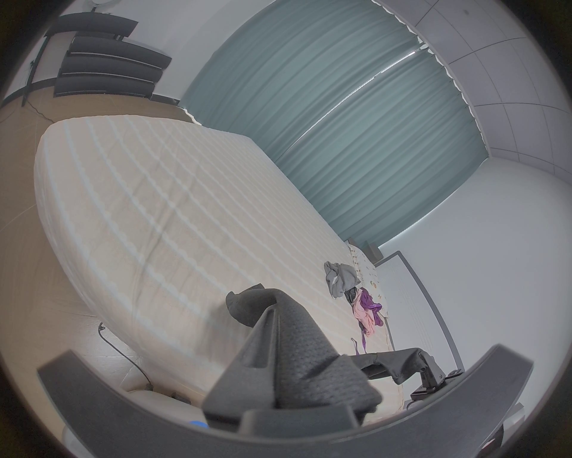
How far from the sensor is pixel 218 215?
1.472 feet

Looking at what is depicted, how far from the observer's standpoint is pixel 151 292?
0.203 metres

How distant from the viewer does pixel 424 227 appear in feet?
4.815

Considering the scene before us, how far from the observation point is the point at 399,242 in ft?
5.446

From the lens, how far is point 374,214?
68.34 inches

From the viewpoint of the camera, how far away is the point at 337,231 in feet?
6.328

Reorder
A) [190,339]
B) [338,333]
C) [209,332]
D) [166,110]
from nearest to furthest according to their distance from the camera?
1. [190,339]
2. [209,332]
3. [338,333]
4. [166,110]

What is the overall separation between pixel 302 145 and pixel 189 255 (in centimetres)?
162.7

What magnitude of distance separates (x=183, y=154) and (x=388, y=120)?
6.154 feet

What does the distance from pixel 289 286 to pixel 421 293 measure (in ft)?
4.318

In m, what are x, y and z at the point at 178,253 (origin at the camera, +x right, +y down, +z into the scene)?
(-0.229, 0.051, 0.286)

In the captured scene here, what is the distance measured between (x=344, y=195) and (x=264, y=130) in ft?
3.859

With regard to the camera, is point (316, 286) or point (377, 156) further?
point (377, 156)

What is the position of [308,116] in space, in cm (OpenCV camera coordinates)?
(24.2, -118.4, 140.1)

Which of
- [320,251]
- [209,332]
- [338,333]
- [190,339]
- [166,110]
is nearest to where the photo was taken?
[190,339]

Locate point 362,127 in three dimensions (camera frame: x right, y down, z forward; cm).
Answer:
(80.4, -106.9, 133.8)

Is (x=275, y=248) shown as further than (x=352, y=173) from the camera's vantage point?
No

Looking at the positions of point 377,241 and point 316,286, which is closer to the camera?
point 316,286

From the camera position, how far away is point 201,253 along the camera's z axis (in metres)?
0.332

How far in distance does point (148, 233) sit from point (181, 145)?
0.419m

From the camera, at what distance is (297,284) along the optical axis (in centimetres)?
54.3

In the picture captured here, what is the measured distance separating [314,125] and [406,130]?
1030 millimetres

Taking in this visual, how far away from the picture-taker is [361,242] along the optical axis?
194.8cm
